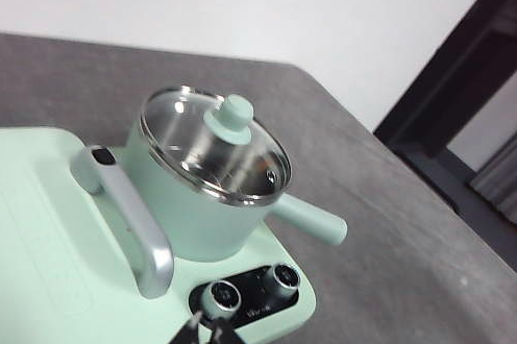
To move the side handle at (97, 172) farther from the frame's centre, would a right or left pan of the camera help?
Right.
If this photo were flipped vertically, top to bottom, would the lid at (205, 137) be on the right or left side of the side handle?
Right.
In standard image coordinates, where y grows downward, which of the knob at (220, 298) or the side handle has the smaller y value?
The side handle.
